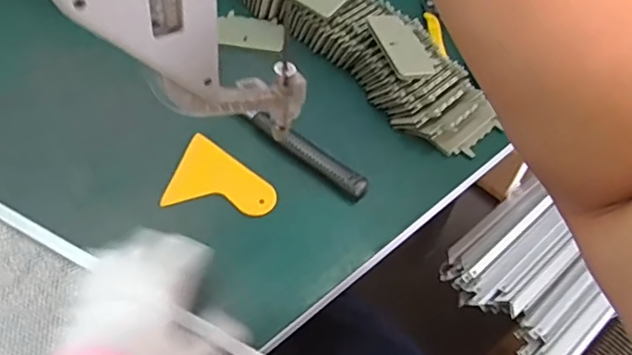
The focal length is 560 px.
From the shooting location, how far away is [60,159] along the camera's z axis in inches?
21.89

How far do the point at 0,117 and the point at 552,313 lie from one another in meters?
0.612

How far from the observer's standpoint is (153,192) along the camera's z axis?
524 millimetres

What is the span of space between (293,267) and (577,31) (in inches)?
12.81

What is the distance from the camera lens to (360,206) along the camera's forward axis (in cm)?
52.8

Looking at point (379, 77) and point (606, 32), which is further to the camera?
point (379, 77)

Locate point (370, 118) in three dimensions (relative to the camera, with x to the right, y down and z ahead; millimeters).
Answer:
(56, -61, 583)

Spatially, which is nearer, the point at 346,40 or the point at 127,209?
the point at 127,209

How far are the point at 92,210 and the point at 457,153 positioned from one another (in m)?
0.348

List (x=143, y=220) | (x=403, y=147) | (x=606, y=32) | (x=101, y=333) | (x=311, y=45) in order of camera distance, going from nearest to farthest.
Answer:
(x=606, y=32), (x=101, y=333), (x=143, y=220), (x=403, y=147), (x=311, y=45)

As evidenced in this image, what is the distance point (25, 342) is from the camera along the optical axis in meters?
0.444

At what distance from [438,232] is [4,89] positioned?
92.9 centimetres

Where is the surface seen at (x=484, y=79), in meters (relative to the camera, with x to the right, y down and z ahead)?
(0.079, -0.046, 0.266)

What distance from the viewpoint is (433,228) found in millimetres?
1275

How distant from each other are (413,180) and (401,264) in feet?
1.935

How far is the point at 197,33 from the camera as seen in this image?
25.1cm

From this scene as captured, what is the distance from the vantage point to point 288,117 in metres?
0.333

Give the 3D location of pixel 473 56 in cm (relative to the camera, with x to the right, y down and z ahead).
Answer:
(7.2, -5.5, 25.8)

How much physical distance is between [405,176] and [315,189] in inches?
3.49

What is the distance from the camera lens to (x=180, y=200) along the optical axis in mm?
519

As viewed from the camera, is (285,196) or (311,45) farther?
(311,45)

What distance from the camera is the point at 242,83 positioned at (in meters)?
0.307

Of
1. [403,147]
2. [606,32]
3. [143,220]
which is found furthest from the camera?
[403,147]
